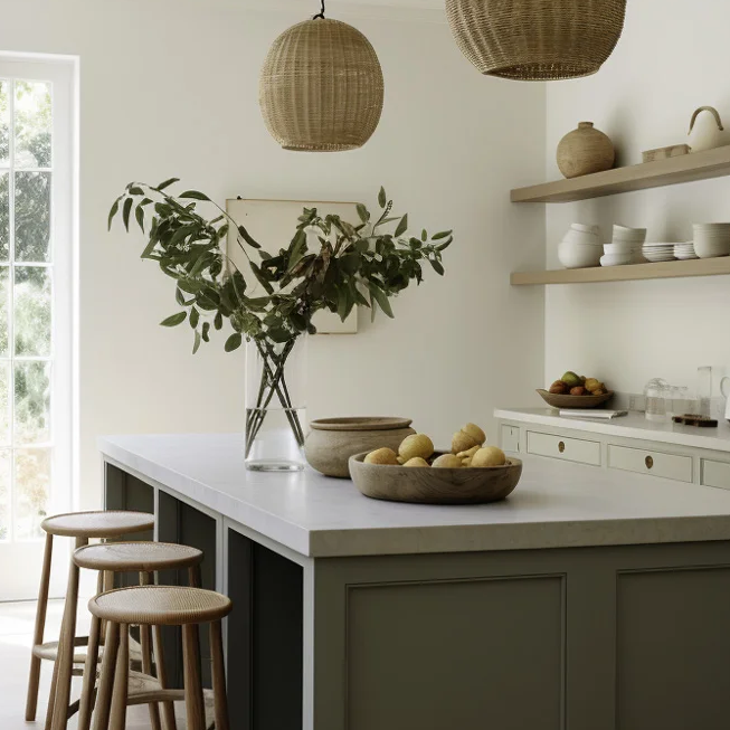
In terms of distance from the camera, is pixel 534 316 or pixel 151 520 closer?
pixel 151 520

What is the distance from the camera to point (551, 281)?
5.84 meters

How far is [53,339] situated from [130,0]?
5.25 ft

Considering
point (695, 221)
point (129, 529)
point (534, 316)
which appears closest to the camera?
point (129, 529)

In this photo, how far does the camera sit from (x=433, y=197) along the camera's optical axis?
6.18 metres

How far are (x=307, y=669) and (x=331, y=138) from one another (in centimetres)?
195

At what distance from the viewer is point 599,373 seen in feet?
19.3

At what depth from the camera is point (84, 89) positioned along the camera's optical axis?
5570 millimetres

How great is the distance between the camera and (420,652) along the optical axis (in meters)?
2.30

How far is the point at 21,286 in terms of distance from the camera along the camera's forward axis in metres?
5.64

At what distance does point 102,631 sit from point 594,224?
11.5ft

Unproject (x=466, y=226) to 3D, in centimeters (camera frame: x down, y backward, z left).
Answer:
(-70, -626, -51)

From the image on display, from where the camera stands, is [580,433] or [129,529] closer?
[129,529]

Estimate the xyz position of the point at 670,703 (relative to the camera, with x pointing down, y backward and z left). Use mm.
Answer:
(665, -2461, -598)

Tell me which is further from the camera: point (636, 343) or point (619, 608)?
point (636, 343)

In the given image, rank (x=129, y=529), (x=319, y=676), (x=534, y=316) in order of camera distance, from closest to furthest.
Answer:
(x=319, y=676) → (x=129, y=529) → (x=534, y=316)

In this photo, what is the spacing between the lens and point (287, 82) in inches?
144

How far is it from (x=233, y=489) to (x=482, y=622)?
2.40 feet

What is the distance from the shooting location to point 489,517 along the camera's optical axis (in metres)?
2.38

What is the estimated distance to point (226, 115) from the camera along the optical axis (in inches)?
229

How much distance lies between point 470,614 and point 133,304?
3.65m

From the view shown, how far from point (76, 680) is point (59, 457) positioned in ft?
4.97

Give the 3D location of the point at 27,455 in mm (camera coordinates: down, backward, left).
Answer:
(416, -5662, 1551)
